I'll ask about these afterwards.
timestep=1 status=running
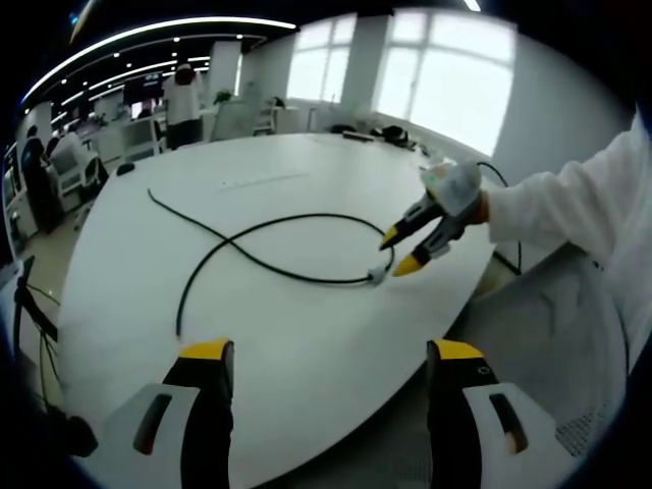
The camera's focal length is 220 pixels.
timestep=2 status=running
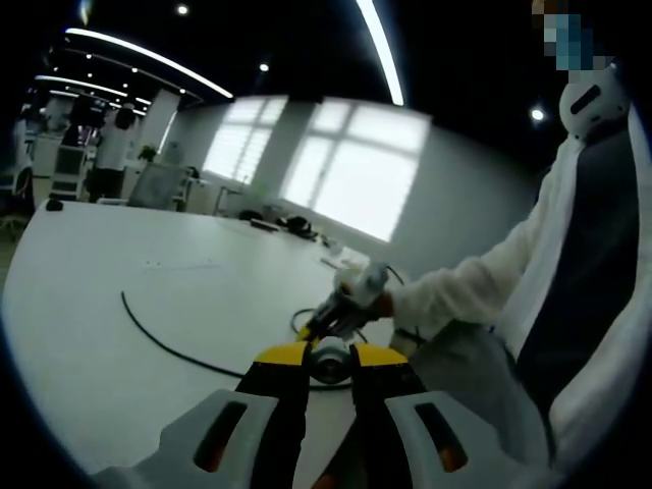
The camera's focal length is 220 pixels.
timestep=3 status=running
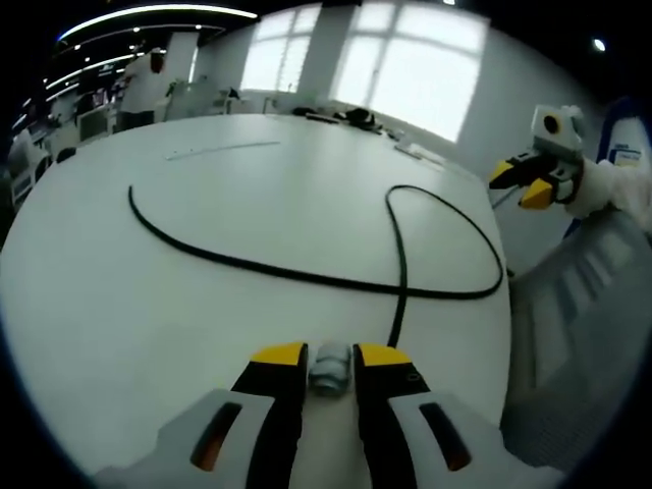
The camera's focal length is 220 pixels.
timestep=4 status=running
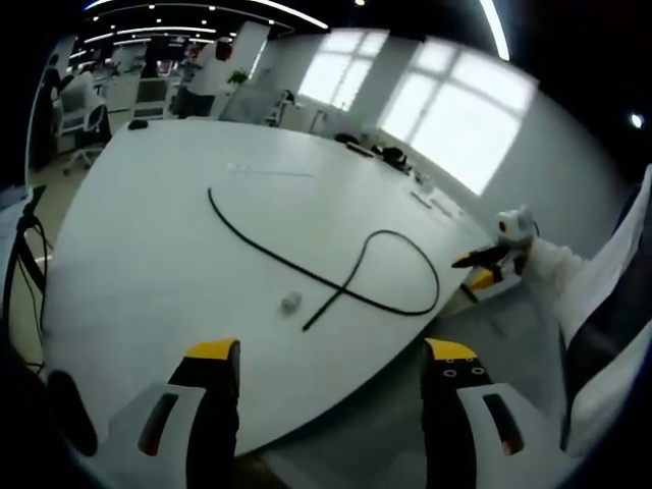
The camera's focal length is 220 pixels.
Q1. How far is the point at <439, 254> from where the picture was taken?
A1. Somewhere near 68cm.

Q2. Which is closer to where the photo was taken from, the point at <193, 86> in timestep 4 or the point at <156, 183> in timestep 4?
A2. I'd say the point at <156, 183> in timestep 4.

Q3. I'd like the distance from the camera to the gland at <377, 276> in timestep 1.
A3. About 34cm.

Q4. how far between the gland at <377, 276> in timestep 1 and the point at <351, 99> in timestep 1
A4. Just about 317cm.

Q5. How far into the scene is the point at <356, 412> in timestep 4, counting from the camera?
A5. I'd estimate 21cm.

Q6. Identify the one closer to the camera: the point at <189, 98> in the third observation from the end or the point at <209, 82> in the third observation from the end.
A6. The point at <209, 82> in the third observation from the end is nearer the lens.

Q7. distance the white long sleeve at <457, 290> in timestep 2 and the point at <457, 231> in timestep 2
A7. They're about 224cm apart.

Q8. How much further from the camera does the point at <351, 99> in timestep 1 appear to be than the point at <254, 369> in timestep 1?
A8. The point at <351, 99> in timestep 1 sits 240cm further back.

